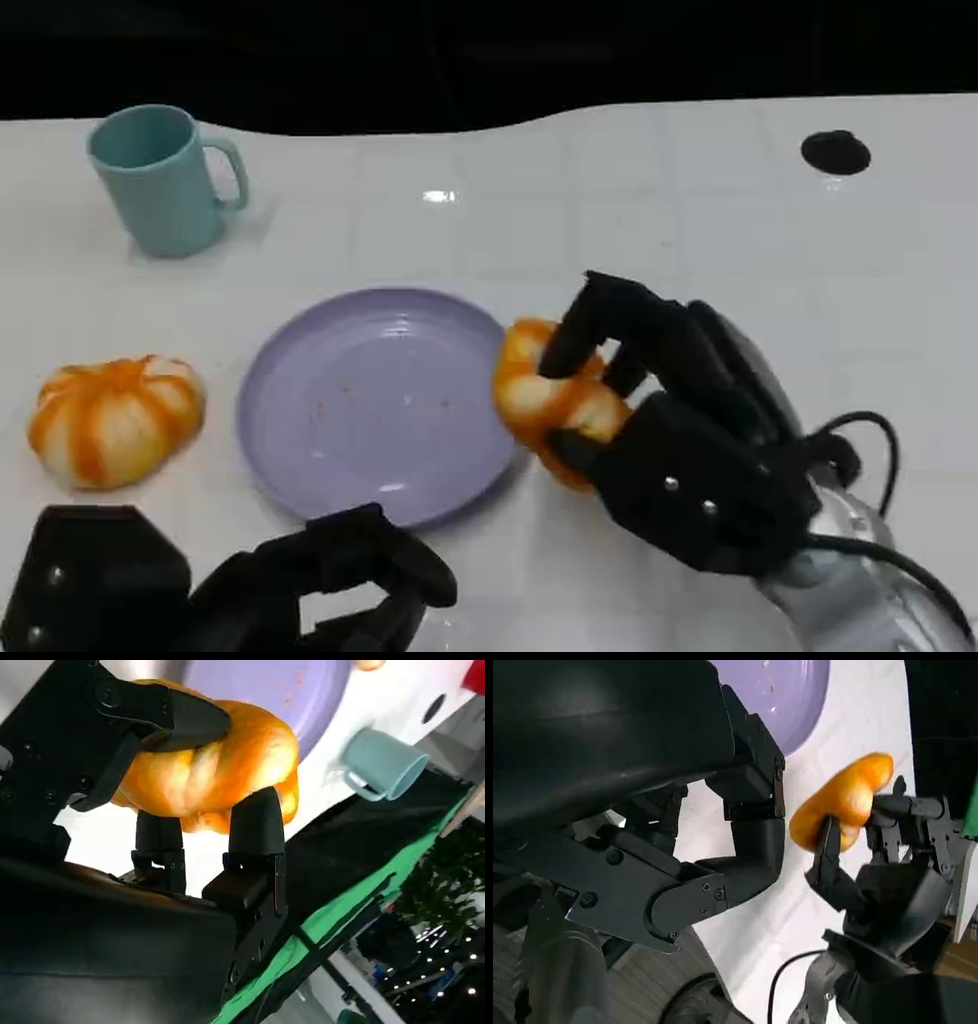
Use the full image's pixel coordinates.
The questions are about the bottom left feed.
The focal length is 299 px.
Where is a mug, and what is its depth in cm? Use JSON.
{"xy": [383, 762], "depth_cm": 40.3}
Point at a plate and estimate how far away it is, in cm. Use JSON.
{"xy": [303, 691], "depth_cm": 29.1}
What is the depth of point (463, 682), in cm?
55.6
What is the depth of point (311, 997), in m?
1.44
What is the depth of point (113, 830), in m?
0.26
